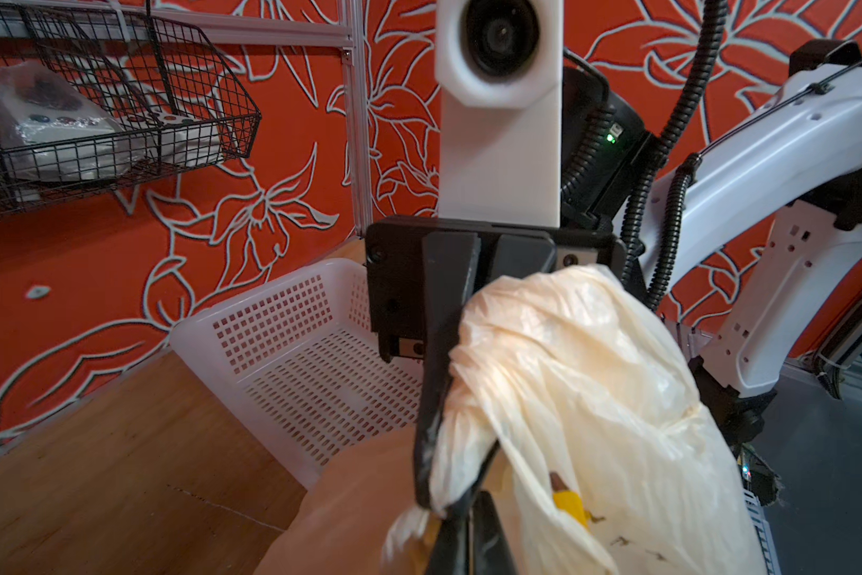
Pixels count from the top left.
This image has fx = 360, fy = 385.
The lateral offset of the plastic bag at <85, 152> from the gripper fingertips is 32.0 cm to the left.
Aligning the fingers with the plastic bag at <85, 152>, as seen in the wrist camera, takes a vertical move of 6.1 cm up.
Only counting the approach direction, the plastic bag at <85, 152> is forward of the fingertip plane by 25.9 cm.
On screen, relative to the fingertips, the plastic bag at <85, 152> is higher.
